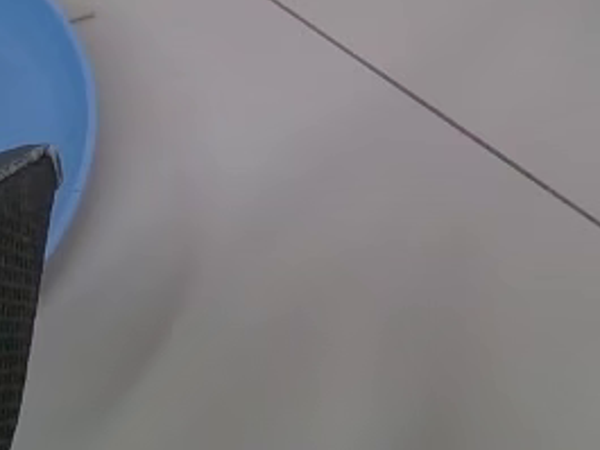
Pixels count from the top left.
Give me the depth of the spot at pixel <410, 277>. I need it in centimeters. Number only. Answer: 26.8
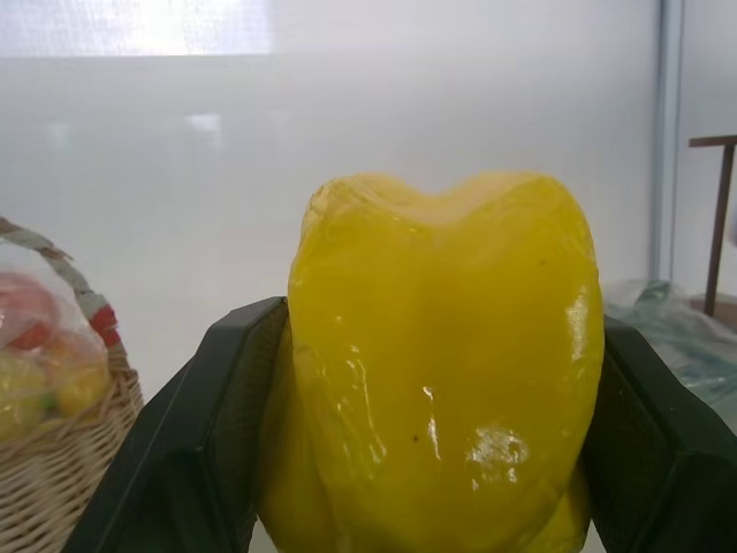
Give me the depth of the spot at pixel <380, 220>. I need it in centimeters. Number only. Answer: 7.2
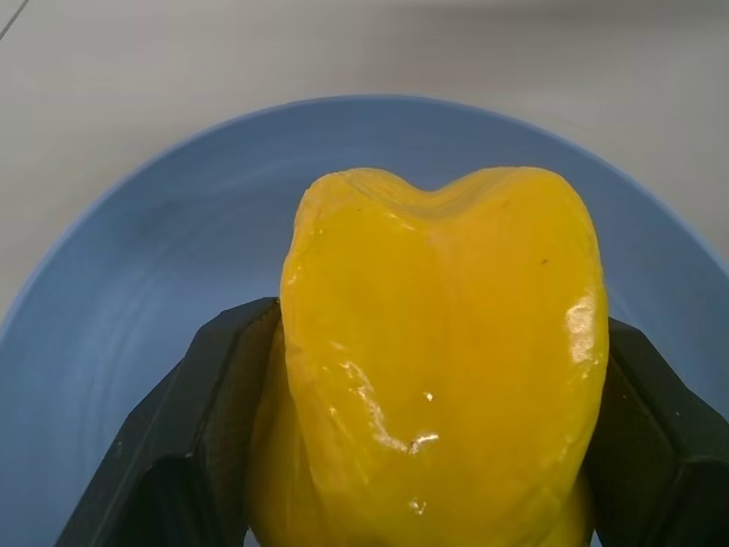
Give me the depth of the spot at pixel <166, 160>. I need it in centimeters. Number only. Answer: 14.8
